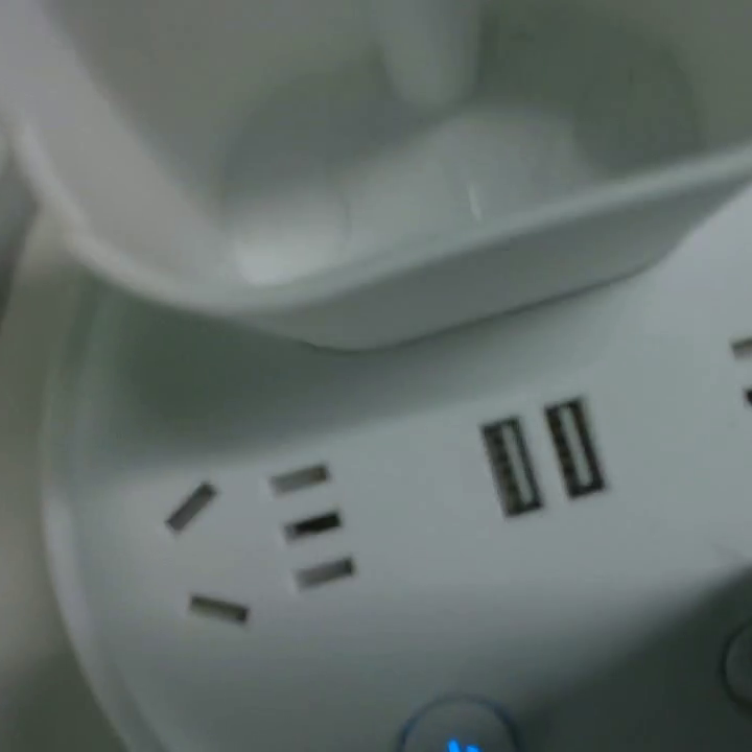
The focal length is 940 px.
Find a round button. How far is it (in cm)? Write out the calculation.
Location: (463, 722)
Edge pixels: (406, 723), (513, 723)
Span in pixels = 513 - 406 = 107 px
True span ~ 1.4 cm
Depth = focal length * true span / span in pixels = 940 * 1.4 / 107 = 12.3 cm
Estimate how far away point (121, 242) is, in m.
0.076
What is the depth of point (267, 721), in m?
0.121
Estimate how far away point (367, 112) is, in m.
0.124
